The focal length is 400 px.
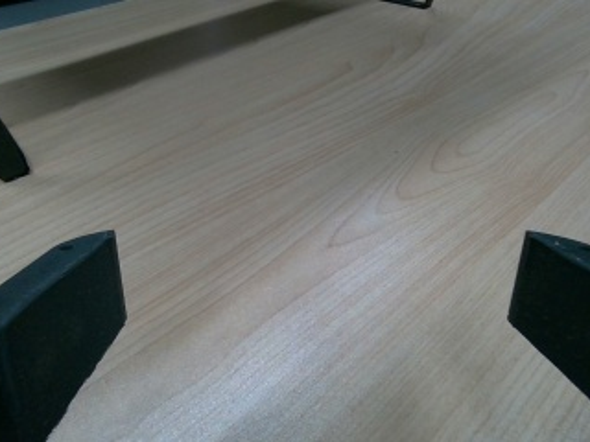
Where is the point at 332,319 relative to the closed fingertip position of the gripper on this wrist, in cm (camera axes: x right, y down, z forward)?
(1.1, 3.1, 4.3)

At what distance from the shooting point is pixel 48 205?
0.687ft

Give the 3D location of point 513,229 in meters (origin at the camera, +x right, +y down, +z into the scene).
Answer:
(0.103, 0.004, 0.195)

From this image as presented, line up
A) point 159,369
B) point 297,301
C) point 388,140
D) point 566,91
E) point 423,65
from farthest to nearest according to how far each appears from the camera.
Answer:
1. point 423,65
2. point 566,91
3. point 388,140
4. point 297,301
5. point 159,369

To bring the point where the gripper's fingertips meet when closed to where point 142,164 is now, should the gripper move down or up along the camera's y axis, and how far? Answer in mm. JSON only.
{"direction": "up", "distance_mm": 42}

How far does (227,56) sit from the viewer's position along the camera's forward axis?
37.6 cm

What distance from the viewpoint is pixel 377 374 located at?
14.0 centimetres

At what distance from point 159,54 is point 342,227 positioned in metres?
0.282

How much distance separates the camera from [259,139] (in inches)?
10.23

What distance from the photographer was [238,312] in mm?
159

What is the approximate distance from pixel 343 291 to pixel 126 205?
4.88 inches

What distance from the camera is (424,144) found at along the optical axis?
0.833 feet

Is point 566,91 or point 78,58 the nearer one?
point 566,91

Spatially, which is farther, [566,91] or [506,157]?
[566,91]

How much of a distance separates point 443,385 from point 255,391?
0.064 metres

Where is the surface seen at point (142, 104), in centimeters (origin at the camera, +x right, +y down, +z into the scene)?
(-11.7, -9.0, 30.1)

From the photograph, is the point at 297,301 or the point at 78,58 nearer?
the point at 297,301

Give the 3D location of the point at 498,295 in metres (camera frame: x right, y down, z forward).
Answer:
(0.082, 0.030, 0.166)

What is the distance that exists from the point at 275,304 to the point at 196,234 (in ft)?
0.188

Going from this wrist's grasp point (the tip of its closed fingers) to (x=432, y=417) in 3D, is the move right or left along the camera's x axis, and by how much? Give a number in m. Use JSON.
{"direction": "right", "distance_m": 0.040}

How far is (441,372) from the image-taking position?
0.462ft

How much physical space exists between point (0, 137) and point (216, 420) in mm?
193

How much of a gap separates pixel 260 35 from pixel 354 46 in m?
0.102

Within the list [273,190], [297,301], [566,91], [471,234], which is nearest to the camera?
[297,301]

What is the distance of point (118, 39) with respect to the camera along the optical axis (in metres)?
0.390

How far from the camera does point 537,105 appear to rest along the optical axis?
29.1 centimetres

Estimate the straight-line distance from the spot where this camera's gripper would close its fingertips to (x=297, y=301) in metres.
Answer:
0.056
